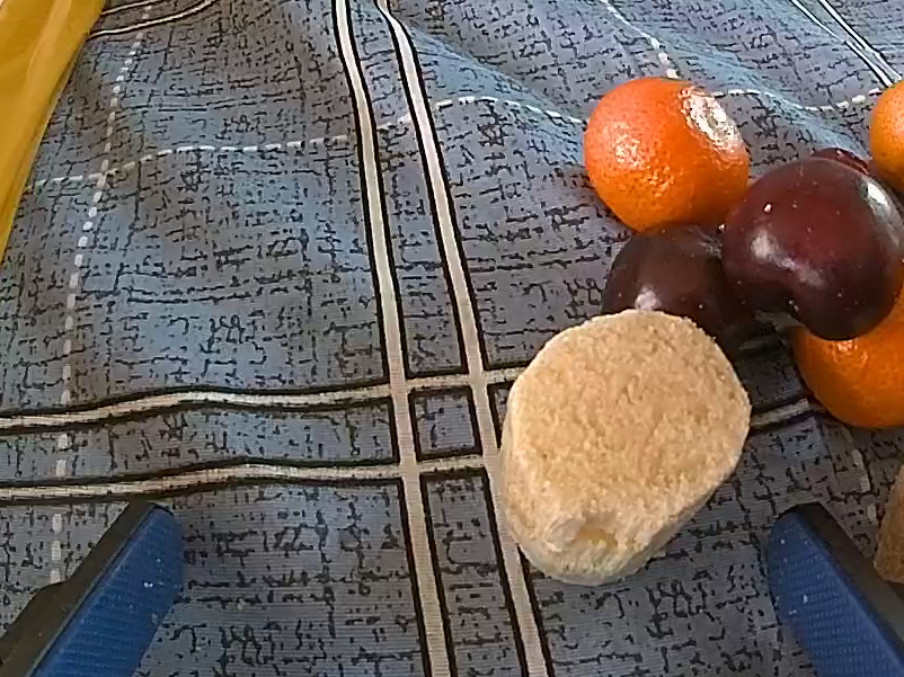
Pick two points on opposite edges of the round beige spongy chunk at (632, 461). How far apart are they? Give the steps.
Actual span ≈ 3.0 cm
Edges: (529, 365), (691, 515)
Span in the image = √((691 - 529)² + (515 - 365)²) = 221 px
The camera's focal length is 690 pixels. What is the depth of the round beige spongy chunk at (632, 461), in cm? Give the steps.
Depth = focal length · actual span / span in the image = 690 · 3.0 / 221 = 9.4 cm
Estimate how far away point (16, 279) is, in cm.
14.0
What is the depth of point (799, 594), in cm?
9.1
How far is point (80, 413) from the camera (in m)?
0.122
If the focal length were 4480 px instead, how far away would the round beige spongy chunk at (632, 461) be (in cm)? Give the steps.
Depth = focal length · actual span / span in the image = 4480 · 3.0 / 221 = 60.8 cm
